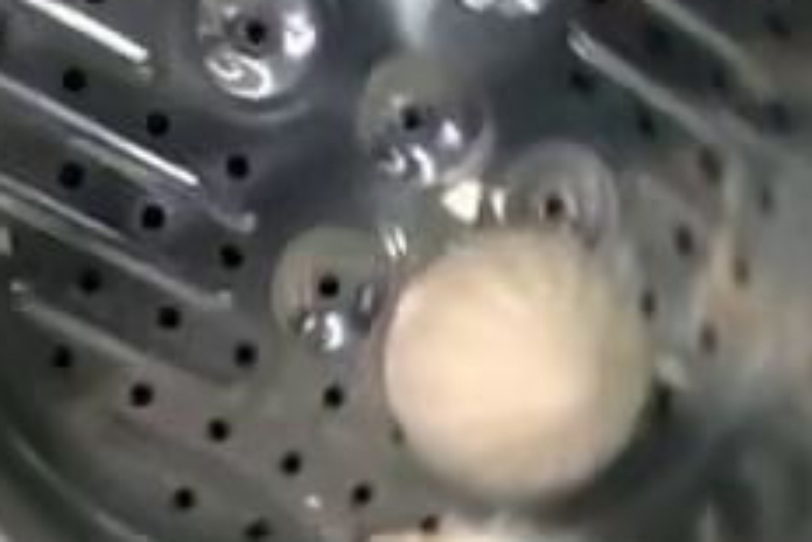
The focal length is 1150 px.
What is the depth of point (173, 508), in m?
0.337
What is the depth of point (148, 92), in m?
0.308
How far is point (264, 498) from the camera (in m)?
0.341
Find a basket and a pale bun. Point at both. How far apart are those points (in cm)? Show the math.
Basket: at (159, 138), depth: about 31.2 cm
Pale bun: at (519, 358), depth: about 30.5 cm
Gap across the image: about 11.4 cm
Depth gap = 31.2 - 30.5 = 0.7 cm
Total distance = sqrt(gap across the image^2 + depth gap^2) = sqrt(11.4^2 + 0.7^2) = 11.4 cm
